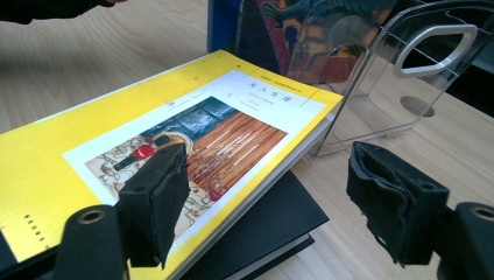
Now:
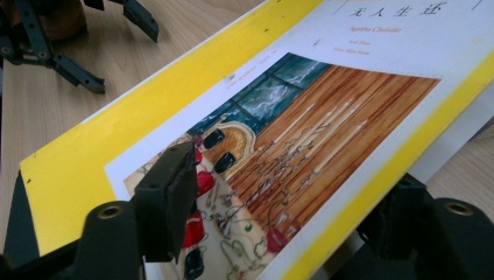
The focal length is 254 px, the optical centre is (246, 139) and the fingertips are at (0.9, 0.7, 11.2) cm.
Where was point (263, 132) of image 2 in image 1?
[198, 140]
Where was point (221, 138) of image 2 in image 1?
[168, 140]
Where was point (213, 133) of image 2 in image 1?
[161, 137]
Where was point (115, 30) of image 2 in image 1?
[47, 64]
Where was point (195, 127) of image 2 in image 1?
[146, 132]
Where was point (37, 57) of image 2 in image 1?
out of view
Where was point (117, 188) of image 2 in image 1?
[78, 169]
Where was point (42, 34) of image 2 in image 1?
out of view
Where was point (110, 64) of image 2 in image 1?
[40, 90]
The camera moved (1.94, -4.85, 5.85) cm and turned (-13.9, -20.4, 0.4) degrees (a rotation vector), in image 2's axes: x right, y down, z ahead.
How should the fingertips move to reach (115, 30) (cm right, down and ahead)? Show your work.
Match in image 1: (47, 64)
Lens distortion: small
With the camera's turn undone = (47, 64) rotated by (13.9, 20.4, -0.4) degrees = (153, 13)
Disparity in x = 153 - 115 = 38 px
Pixels from centre = 153 - 246 = -93 px
Depth = (focal length * move right - pixels from centre * move ahead) / disparity = (254 * 1.94 - (-93) * 5.85) / 38 = (492.76 - (-544.05)) / 38 = 1036.81 / 38 = 27.3 cm
Right of the camera: about -14.1 cm
Down from the camera: about -11.9 cm
From the fingertips = (right, down, depth) - fingertips = (-14.1, -11.9, 27.3) - (0.9, 0.7, 11.2) = (-15.0, -12.6, 16.1) cm
Between the fingers? no
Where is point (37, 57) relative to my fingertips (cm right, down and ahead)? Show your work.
Match in image 1: out of view, so can't triangulate
Estimated depth: about 18.7 cm
Right of the camera = (x - centre x) * depth / focal length = (37 - 246) * 18.7 / 254 = -15.4 cm
Down from the camera = (y - centre y) * depth / focal length = (57 - 139) * 18.7 / 254 = -6.0 cm
From the fingertips = (right, down, depth) - fingertips = (-15.4, -6.0, 18.7) - (0.9, 0.7, 11.2) = (-16.3, -6.7, 7.5) cm
Between the fingers? no
